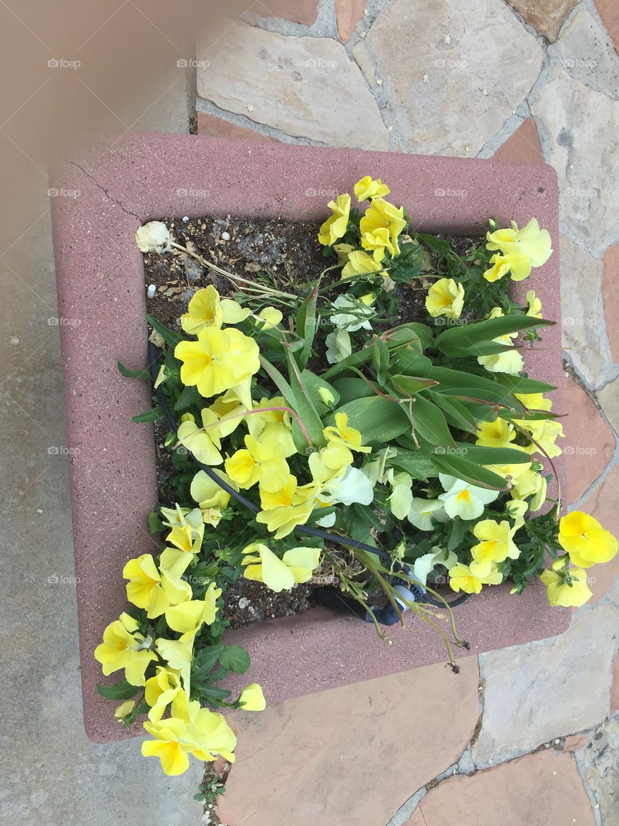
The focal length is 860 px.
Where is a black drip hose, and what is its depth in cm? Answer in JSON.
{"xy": [255, 507], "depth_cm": 66.8}
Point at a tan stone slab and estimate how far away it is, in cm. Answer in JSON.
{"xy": [291, 85], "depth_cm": 97.1}
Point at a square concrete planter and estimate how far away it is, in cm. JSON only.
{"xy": [122, 336], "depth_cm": 69.9}
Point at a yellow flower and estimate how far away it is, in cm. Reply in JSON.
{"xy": [217, 360], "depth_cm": 60.8}
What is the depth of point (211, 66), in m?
0.94
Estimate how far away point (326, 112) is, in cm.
98.8
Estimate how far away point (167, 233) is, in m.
0.72
